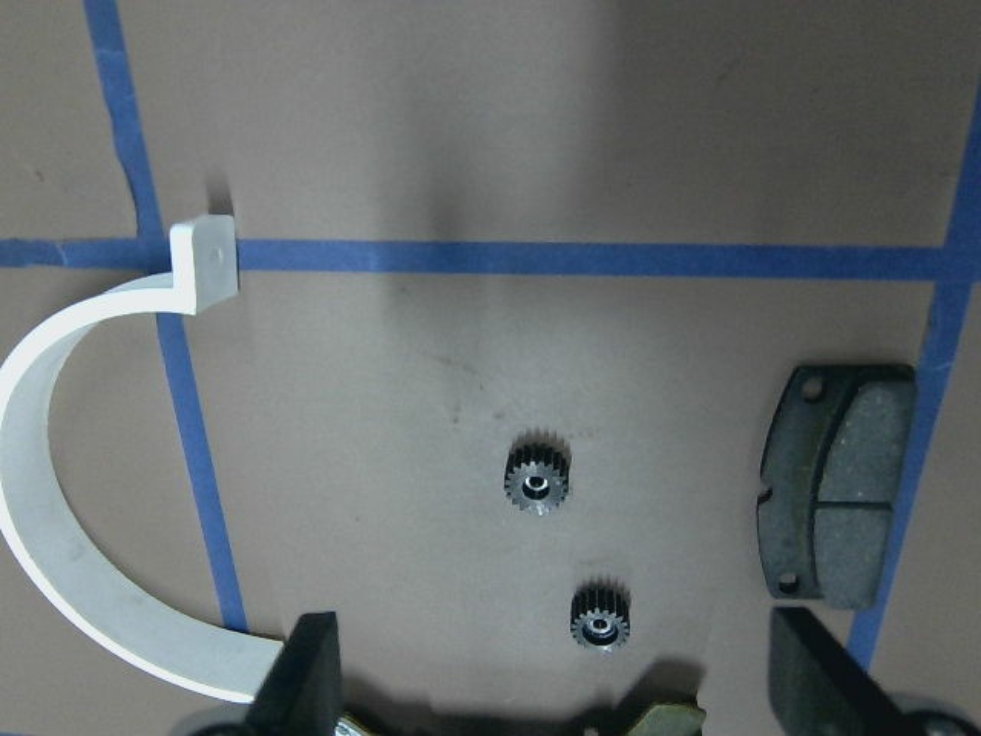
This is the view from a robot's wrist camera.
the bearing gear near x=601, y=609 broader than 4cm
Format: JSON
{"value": false}
